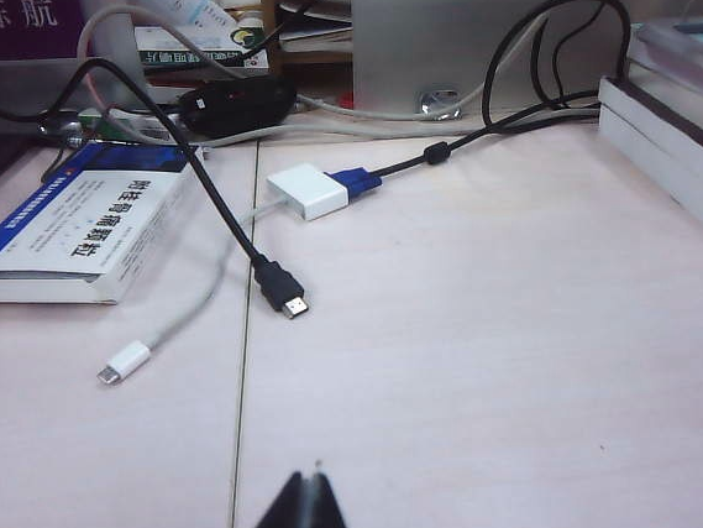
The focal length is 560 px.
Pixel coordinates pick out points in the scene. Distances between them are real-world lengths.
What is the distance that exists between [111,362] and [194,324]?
50 mm

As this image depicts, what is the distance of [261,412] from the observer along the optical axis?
0.274 metres

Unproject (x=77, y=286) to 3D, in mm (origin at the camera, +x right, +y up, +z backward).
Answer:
(-159, -13, -331)

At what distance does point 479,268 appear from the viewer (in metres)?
0.365

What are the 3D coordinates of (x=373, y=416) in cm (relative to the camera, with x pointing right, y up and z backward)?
(1.1, -7.3, -27.0)

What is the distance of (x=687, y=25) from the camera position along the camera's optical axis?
45.9 centimetres

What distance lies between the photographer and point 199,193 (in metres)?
0.456

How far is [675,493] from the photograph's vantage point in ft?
0.761

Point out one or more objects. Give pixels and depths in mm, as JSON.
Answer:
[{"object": "black HDMI plug", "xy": [281, 291], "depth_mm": 332}, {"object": "blue-and-white box", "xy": [77, 223], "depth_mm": 380}]

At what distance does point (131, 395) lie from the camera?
28.6cm

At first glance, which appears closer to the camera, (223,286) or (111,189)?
(223,286)

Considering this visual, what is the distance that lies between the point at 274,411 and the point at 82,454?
8.7 cm

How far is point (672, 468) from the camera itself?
24.2 cm

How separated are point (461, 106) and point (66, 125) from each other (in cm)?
38.6

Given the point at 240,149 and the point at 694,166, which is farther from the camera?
the point at 240,149

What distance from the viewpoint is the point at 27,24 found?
49.6 centimetres

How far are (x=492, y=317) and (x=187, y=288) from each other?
0.189 m

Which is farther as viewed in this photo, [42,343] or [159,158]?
[159,158]
